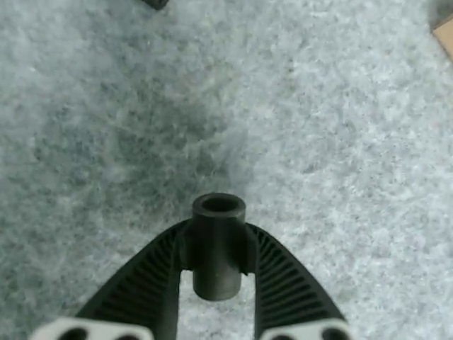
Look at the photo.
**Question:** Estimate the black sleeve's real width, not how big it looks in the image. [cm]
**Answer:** Roughly 2.5 centimeters

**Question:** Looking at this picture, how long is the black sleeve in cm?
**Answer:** Roughly 3.8 centimeters

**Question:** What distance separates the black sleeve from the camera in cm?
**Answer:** Roughly 10.8 centimeters

